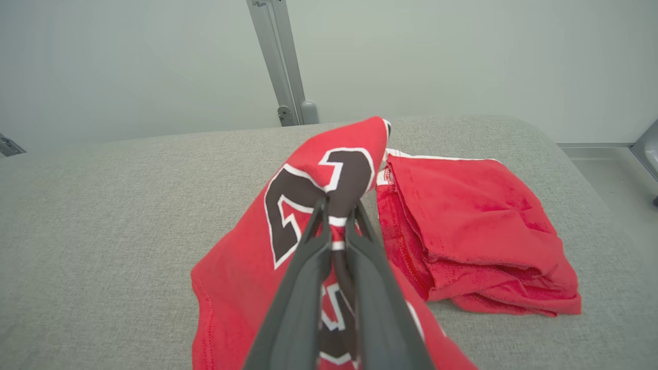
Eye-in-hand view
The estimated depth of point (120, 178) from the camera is 36 cm.
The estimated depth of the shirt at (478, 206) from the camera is 23 cm.
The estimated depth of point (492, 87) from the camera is 61 cm.
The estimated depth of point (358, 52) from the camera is 57 cm.
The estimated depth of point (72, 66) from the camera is 61 cm.
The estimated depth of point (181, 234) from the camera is 28 cm.
